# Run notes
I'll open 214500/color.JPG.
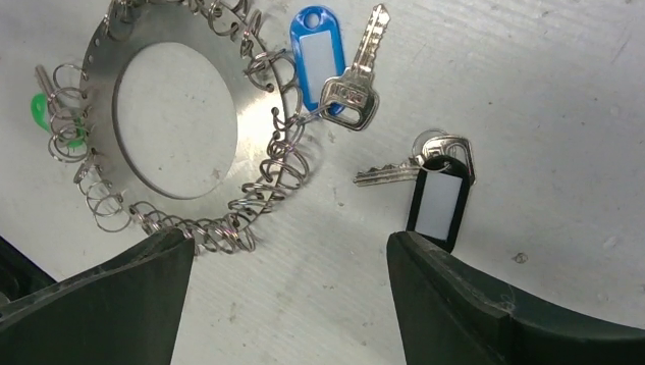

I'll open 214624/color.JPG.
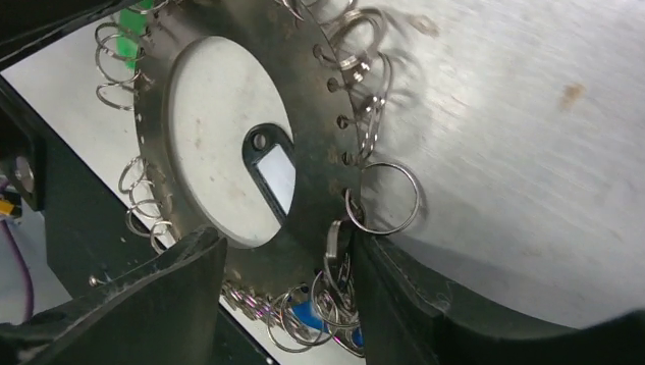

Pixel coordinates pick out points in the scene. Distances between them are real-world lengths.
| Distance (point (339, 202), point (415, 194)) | 2.5 centimetres |
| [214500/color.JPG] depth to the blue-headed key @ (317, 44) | 19.8 centimetres |
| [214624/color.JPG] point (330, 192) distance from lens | 14.9 centimetres |
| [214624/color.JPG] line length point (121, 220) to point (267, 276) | 13.9 centimetres |
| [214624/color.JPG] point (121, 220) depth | 26.9 centimetres |
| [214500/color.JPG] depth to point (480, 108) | 18.1 centimetres |
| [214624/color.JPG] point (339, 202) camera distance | 14.7 centimetres |
